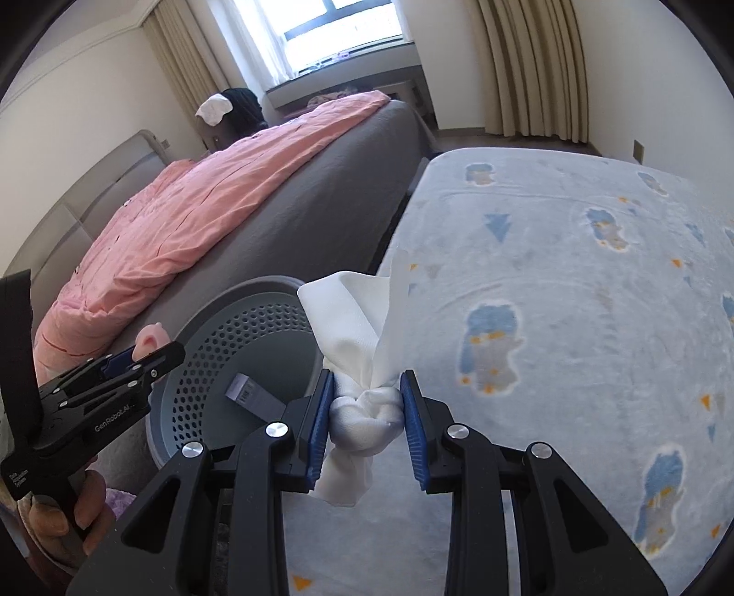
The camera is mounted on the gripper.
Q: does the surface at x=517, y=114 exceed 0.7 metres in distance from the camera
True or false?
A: true
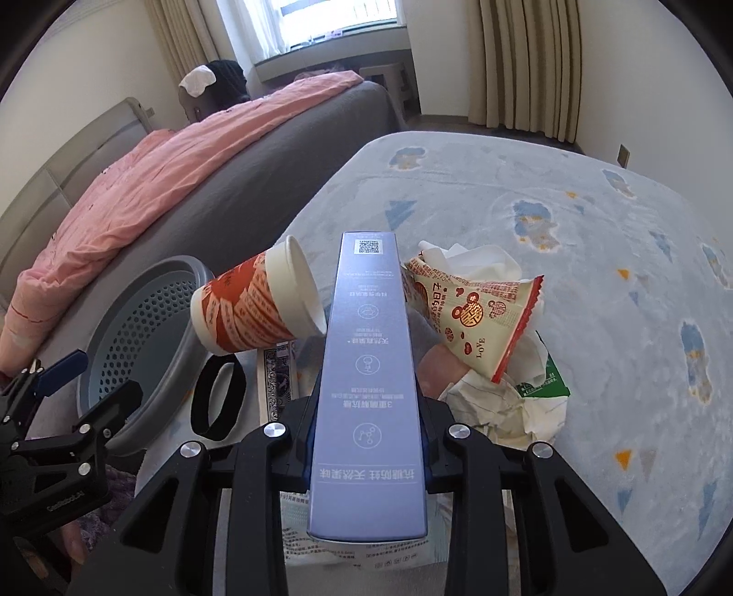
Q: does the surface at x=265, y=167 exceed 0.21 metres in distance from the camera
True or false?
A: true
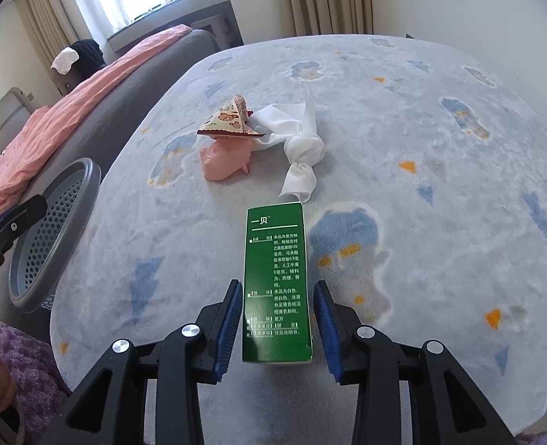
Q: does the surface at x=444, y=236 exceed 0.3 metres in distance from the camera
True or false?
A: false
